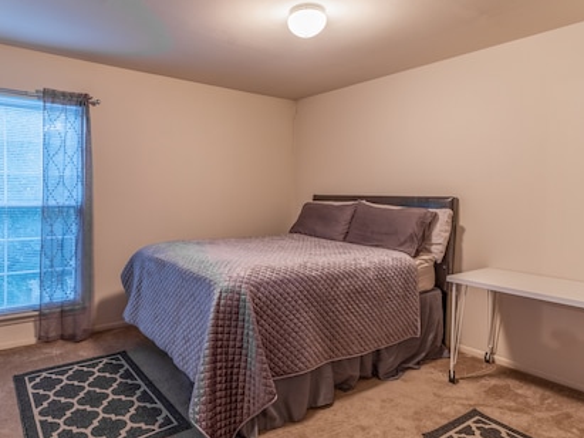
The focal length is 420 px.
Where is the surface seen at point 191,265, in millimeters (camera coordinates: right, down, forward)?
(-608, 277, 2426)

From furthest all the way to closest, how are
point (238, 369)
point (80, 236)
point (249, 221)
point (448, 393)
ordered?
point (249, 221) > point (80, 236) > point (448, 393) > point (238, 369)

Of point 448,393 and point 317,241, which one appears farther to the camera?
point 317,241

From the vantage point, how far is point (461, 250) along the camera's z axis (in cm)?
344

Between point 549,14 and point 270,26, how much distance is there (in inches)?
63.9

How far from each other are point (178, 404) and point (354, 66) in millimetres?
2884

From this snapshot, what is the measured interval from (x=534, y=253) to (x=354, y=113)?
1.98m

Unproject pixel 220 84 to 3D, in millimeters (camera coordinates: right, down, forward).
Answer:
(-708, -1295, 4072)

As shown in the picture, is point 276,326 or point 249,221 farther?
point 249,221

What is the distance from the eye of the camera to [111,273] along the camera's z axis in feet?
11.3

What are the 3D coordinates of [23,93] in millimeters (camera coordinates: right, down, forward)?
(-1989, -931, 2916)

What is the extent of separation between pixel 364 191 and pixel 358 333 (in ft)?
5.95

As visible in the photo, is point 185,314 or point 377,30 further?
point 377,30

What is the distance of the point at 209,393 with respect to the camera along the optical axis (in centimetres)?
184

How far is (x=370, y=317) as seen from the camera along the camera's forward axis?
8.68 feet

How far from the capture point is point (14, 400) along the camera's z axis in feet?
7.17

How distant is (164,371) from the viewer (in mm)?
2697

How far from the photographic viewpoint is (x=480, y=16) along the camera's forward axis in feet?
8.87

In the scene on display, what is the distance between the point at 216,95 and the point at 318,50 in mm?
1348

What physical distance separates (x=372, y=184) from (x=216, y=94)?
174cm

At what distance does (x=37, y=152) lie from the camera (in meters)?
3.05

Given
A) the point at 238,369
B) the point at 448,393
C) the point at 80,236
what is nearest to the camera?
the point at 238,369

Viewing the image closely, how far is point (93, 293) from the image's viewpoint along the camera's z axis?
3.28 metres
